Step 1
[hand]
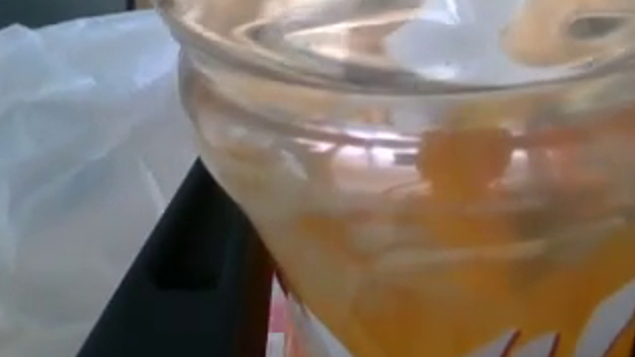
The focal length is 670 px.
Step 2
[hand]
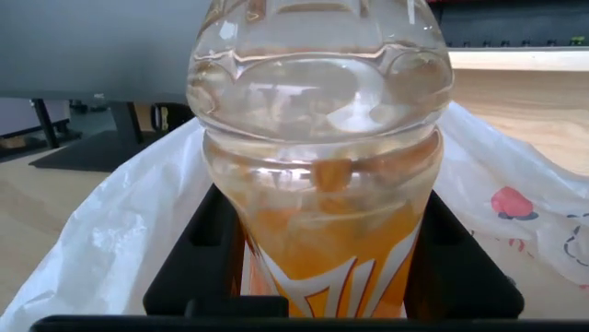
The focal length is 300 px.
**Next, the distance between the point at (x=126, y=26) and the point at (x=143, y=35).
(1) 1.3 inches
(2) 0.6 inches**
1

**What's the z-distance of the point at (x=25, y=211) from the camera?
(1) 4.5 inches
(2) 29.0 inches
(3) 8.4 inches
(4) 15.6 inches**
4

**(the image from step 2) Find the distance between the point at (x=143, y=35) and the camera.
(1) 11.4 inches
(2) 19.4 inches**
2

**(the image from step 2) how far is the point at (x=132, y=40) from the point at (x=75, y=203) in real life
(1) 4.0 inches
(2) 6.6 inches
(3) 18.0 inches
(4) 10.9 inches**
4

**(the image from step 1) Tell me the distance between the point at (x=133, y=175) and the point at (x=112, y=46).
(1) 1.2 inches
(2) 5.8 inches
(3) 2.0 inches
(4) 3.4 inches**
4

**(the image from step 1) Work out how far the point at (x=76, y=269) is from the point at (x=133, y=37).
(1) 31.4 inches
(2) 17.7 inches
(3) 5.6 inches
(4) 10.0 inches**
3

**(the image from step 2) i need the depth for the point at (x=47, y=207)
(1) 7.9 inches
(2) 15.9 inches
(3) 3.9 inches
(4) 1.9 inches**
2

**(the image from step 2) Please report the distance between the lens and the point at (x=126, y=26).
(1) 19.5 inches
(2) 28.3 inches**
1

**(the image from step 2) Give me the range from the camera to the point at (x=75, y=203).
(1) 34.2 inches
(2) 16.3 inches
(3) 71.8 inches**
2

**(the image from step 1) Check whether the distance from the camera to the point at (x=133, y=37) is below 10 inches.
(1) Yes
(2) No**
2

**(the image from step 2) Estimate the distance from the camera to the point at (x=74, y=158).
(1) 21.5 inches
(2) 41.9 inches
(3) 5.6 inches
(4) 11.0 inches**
1

